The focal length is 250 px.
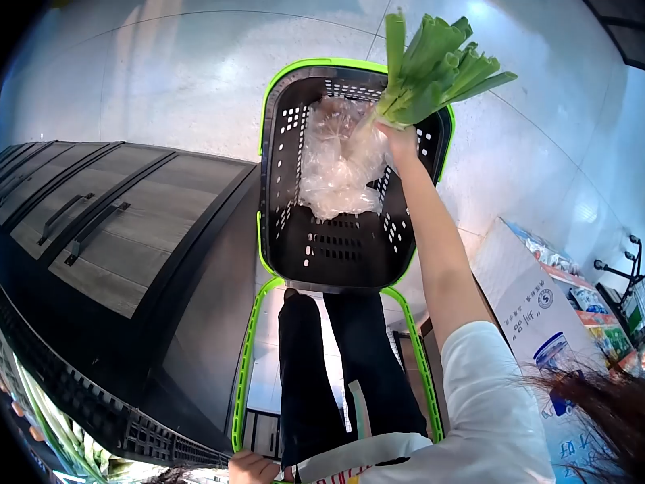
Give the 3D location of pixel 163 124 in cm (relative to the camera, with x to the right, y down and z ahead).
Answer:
(-66.7, -47.4, 78.3)

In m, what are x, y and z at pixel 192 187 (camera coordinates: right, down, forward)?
(-0.369, -0.152, 0.619)

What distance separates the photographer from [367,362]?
51.9 centimetres

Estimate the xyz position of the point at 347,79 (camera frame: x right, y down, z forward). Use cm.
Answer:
(3.7, -29.7, 38.2)

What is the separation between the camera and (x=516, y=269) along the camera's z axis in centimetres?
74.5

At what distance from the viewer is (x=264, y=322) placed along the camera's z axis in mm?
1422

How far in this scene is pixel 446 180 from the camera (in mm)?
853

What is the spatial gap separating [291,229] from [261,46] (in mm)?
631

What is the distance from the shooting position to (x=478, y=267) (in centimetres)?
99.0

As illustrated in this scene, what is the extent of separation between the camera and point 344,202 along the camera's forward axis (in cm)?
73.4

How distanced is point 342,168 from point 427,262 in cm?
44.5

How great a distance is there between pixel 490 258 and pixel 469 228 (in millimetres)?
170

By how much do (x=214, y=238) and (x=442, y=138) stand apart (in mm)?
525

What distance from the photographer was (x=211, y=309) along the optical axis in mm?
538

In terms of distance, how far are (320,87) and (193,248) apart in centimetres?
54.7

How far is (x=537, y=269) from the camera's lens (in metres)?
0.645

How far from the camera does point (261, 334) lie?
58.35 inches

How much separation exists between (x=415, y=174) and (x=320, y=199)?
363 mm
